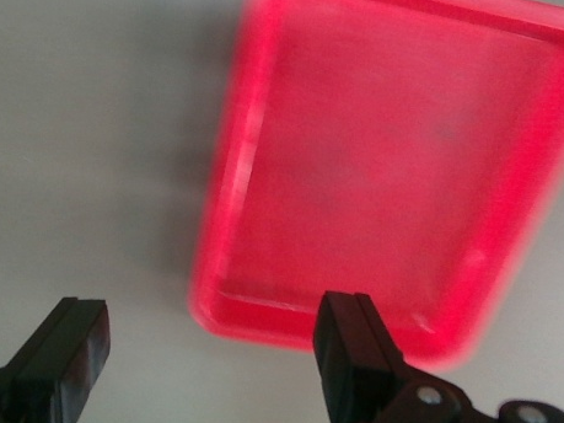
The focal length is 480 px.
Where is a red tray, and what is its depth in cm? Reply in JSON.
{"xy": [408, 114], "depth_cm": 38.4}
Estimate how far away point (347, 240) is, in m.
0.43
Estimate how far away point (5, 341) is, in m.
0.48
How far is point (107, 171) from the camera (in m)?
0.41
